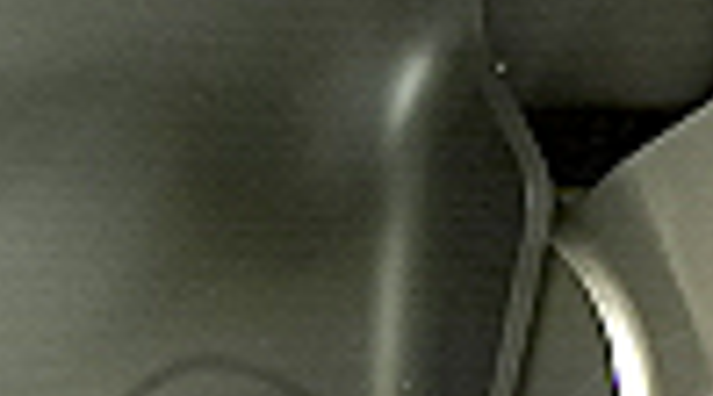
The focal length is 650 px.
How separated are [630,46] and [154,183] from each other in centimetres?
22.6

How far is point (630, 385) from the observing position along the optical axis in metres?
0.19

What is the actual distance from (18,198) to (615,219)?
176 millimetres

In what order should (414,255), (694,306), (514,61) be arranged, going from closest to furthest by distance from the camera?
(694,306)
(414,255)
(514,61)

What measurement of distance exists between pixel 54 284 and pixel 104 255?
1.5 cm

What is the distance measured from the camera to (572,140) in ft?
0.98

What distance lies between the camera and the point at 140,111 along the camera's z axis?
0.19 metres

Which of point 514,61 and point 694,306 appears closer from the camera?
point 694,306

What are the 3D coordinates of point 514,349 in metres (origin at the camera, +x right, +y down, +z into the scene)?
(0.056, 0.053, 0.220)

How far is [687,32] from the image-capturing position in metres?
0.31

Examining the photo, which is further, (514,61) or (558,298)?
(514,61)

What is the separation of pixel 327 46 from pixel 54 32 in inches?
2.94

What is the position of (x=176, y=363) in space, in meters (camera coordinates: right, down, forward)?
(-0.057, 0.053, 0.211)

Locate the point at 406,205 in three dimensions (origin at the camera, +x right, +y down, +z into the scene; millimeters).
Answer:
(18, 3, 224)

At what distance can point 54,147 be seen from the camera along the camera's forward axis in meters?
0.18

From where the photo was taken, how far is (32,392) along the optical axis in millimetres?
197

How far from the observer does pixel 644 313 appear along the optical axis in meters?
0.19

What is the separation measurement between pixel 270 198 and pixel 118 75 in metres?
0.06

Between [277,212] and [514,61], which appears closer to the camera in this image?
[277,212]

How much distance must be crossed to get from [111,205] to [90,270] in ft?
0.07

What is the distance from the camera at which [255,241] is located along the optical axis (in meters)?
0.21

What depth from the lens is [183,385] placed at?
0.703ft

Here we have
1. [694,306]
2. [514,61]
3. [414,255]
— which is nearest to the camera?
[694,306]
